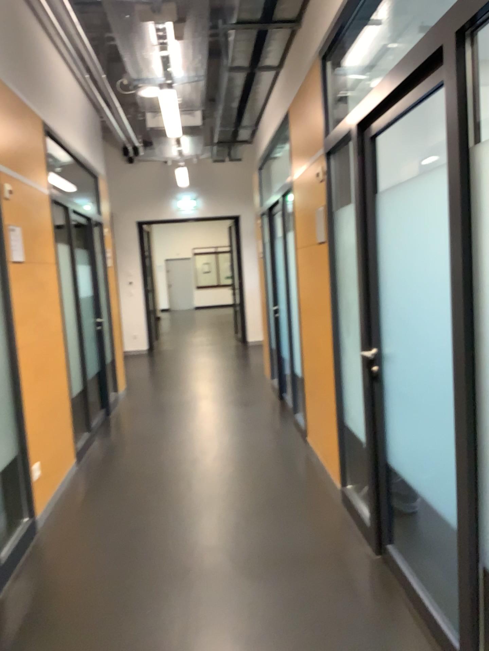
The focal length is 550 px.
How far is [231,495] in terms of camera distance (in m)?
3.48

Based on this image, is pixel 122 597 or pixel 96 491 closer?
pixel 122 597

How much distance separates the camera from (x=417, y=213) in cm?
196

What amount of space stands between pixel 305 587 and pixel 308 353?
149cm

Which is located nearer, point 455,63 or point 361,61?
point 455,63

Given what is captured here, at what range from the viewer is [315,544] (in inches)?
111

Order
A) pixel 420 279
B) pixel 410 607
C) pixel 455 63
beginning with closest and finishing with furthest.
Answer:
pixel 455 63
pixel 420 279
pixel 410 607

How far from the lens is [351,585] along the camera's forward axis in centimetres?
244

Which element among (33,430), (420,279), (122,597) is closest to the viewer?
(420,279)

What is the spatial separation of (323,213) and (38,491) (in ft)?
7.81

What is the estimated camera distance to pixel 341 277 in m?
3.03

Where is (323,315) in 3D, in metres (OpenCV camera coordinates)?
(0.48, -0.05, 3.35)

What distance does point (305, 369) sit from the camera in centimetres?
361

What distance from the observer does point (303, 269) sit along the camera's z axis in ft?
11.2

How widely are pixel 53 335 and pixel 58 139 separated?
1710 mm

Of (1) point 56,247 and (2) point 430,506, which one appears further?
(1) point 56,247

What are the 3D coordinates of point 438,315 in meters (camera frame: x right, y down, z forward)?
(0.64, -0.03, 1.81)

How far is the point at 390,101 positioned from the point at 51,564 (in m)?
2.70

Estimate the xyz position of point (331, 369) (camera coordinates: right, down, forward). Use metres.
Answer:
(0.53, 0.28, 3.42)

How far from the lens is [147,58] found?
4.62 meters

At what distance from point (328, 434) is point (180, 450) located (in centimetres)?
139

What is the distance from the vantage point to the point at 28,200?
3324 mm

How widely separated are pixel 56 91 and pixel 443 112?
3.66 metres
